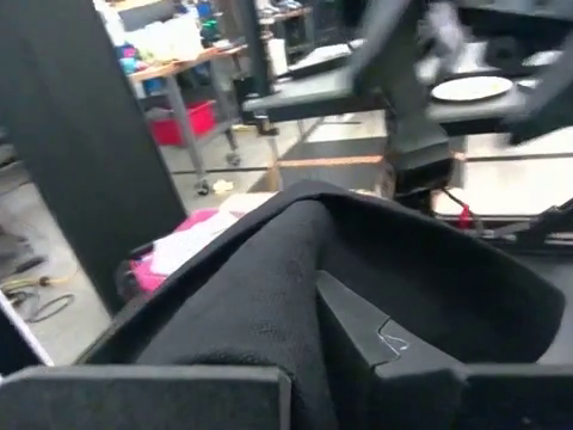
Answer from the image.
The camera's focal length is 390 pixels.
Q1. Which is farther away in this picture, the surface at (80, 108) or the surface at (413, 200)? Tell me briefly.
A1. The surface at (80, 108) is more distant.

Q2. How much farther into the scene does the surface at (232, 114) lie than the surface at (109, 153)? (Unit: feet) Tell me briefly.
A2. The surface at (232, 114) sits 6.8 ft further back.

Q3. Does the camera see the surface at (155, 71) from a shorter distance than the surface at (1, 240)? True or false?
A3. true

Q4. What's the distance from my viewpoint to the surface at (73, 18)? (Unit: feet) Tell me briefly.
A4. I'd say 4.8 ft.

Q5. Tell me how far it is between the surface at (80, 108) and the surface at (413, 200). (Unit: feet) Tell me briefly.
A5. 4.8 ft

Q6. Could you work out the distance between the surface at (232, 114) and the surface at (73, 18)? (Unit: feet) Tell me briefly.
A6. Around 7.4 ft, point to point.

